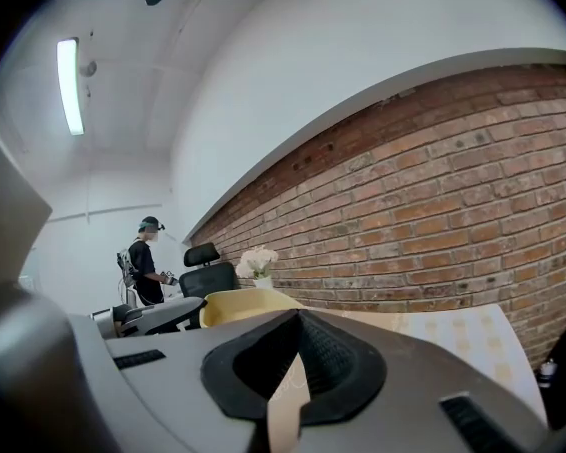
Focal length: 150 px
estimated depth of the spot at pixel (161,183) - 2.363m
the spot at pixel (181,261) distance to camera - 2.313m
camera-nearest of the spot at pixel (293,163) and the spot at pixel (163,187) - the spot at pixel (293,163)
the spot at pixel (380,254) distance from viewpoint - 0.501m
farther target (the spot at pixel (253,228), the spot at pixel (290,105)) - the spot at pixel (253,228)
